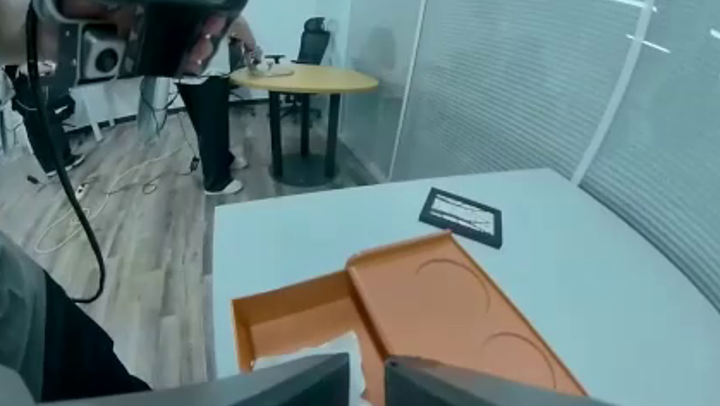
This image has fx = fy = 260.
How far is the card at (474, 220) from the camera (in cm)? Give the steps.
Actual span ≈ 15.5 cm
Edge pixels: (425, 203), (503, 231)
Apparent span = √((503 − 425)² + (231 − 203)²) = 83 px
Distance = focal length × actual span / apparent span = 260 × 15.5 / 83 = 48.6 cm
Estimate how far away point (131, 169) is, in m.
1.852
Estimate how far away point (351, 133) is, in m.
2.339
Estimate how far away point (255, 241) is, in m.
0.375
